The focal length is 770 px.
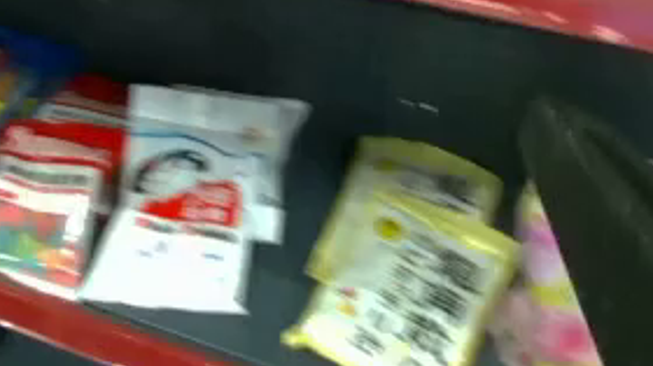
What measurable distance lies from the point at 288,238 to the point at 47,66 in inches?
12.97

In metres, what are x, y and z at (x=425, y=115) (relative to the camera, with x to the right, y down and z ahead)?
(0.094, -0.067, 0.792)

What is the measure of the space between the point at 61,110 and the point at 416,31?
0.361 metres

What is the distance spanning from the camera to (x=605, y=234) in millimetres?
114

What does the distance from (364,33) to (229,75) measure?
0.158 m

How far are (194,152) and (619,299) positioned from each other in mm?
619

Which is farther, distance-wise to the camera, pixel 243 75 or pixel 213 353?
pixel 243 75

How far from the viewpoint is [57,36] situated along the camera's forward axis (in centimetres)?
82.9

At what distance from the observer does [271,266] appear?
693 millimetres

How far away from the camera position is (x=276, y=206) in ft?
2.329

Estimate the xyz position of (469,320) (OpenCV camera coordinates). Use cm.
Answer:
(11.2, 11.2, 66.8)

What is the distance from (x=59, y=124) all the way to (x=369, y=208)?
0.310 meters

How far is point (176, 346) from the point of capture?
0.635m

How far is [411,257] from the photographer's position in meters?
0.694

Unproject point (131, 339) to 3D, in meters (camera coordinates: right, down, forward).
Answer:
(-0.165, 0.134, 0.636)

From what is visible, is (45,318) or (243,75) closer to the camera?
(45,318)

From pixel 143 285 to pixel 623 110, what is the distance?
17.76 inches

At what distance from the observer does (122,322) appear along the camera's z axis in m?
0.636

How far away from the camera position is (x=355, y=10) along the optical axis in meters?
0.724

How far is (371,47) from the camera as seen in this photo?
0.750 meters
